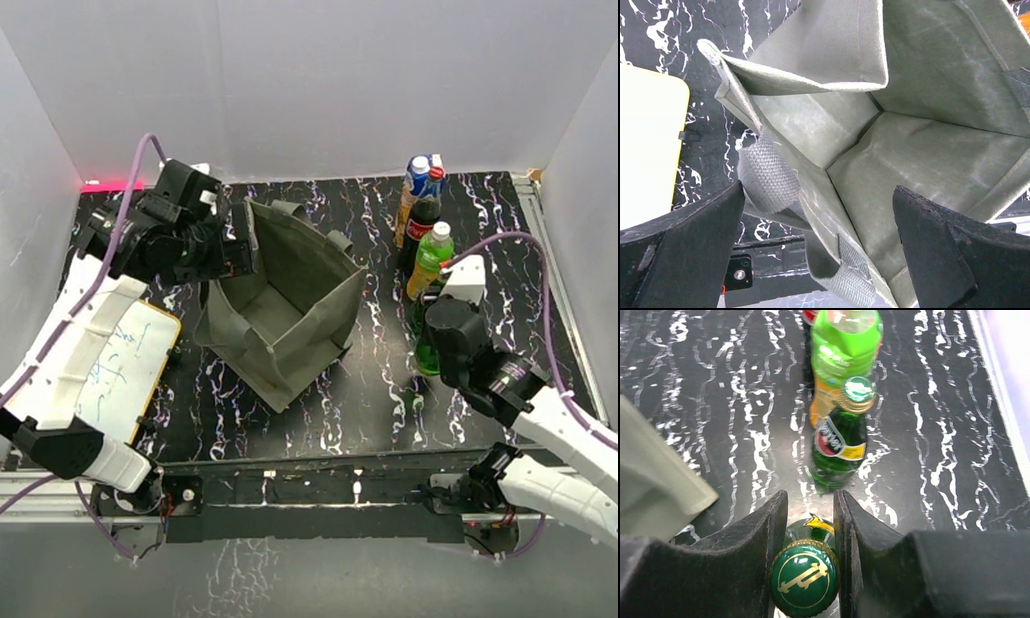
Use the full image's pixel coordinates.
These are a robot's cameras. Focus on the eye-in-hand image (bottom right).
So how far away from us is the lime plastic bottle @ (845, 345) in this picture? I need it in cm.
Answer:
22
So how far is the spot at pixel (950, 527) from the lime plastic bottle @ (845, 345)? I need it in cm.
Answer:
28
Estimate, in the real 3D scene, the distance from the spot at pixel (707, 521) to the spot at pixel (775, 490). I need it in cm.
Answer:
10
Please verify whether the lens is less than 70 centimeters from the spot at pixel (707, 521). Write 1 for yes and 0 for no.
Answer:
1
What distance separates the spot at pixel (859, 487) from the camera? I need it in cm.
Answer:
36
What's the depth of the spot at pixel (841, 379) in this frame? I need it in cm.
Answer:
25
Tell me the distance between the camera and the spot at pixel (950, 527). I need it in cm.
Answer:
35
